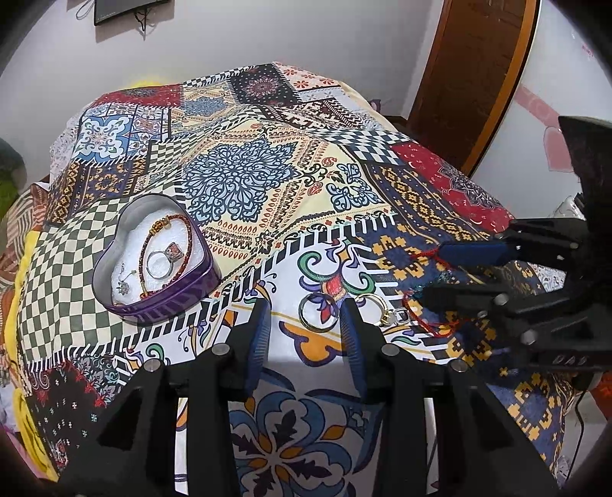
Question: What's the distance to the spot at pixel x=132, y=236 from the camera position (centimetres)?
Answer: about 15.3 centimetres

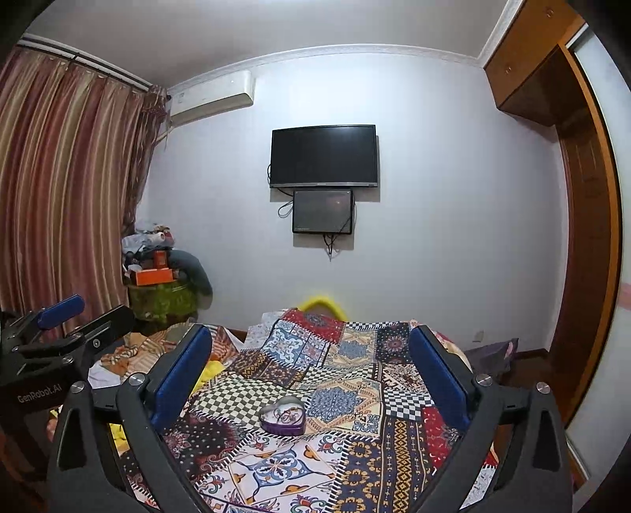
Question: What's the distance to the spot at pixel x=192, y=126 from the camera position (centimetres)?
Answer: about 178.5 centimetres

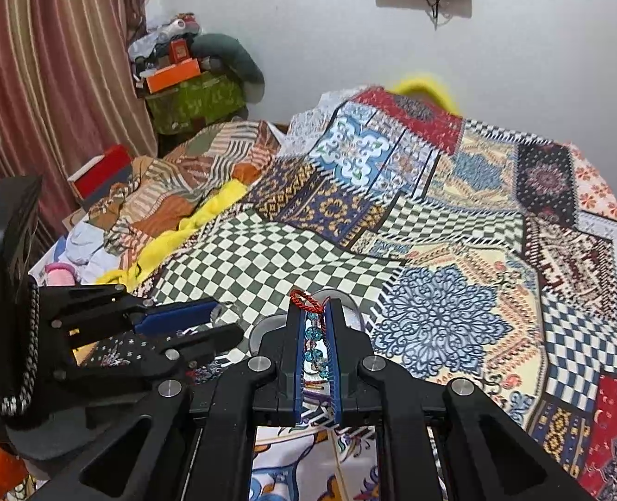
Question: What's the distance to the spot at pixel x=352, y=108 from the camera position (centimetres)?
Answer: about 49.9 centimetres

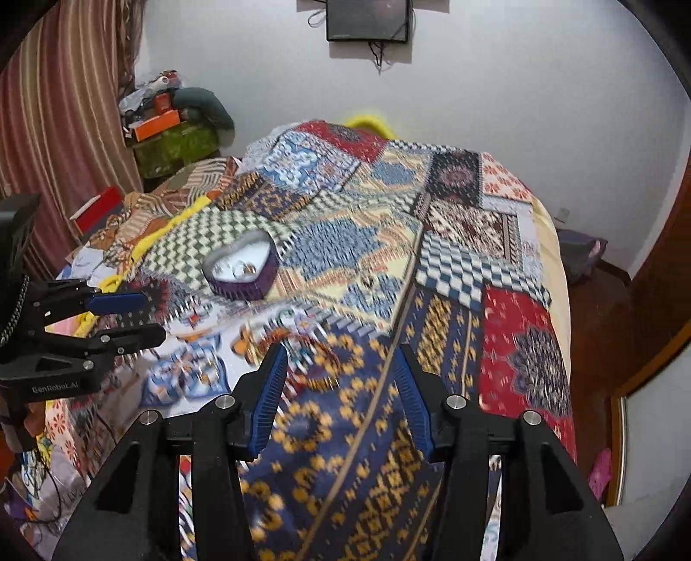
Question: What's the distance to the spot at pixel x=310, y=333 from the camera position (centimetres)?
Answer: about 23.0 centimetres

